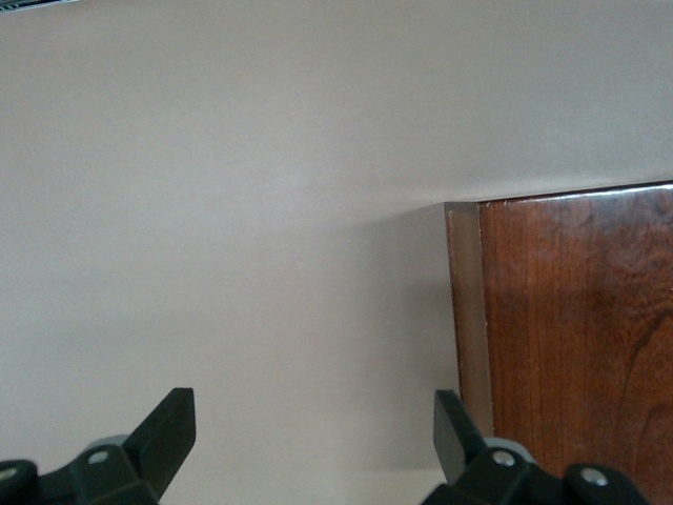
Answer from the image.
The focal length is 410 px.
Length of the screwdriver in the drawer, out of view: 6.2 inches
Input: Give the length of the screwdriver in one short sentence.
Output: The screwdriver is 6.2 inches long.
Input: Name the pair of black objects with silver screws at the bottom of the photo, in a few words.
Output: The gripper's fingers
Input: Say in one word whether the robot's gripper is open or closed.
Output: Open
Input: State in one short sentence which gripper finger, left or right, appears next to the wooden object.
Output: The right gripper finger appears next to the wooden object.
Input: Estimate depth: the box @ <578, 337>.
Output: 0.373 meters
